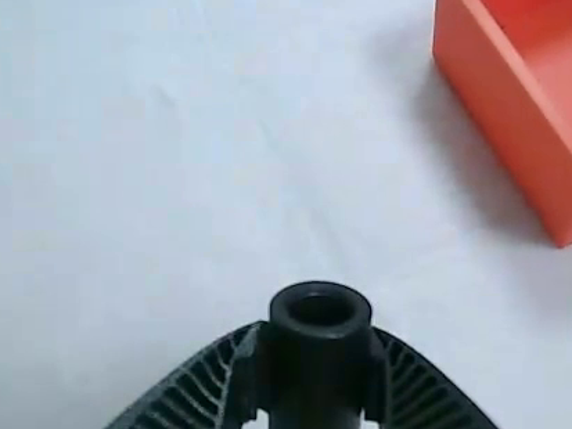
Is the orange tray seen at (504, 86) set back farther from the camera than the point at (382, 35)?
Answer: Nope
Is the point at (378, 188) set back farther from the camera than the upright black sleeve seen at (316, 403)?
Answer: Yep
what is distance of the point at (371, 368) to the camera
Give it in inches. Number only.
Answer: 4.9
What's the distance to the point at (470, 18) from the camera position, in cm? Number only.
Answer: 22.0
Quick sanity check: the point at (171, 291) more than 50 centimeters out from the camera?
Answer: Nope
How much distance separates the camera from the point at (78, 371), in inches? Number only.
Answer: 9.5
